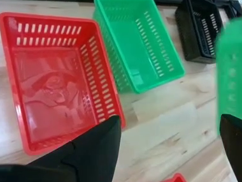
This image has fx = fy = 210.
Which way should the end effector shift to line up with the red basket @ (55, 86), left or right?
It's left for the red basket @ (55, 86).
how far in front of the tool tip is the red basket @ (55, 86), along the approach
Approx. 164mm.
